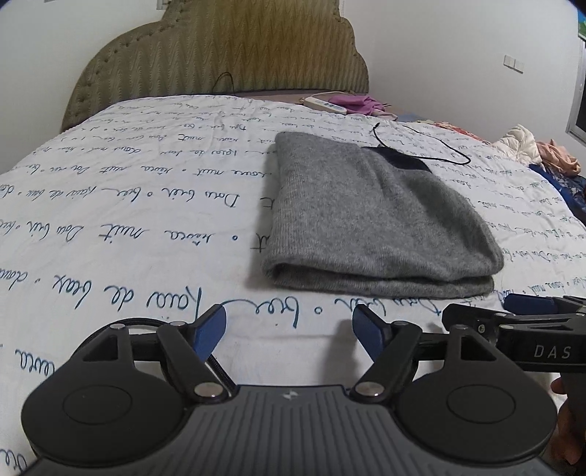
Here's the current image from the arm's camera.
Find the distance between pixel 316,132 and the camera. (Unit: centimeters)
about 50.7 centimeters
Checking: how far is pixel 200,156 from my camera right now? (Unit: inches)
about 13.7 inches
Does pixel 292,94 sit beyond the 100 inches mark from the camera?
no
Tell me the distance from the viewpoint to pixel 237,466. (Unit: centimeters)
about 3.7 centimeters
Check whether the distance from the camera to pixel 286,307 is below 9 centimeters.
no
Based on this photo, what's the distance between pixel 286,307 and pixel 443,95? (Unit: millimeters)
about 2234 millimeters
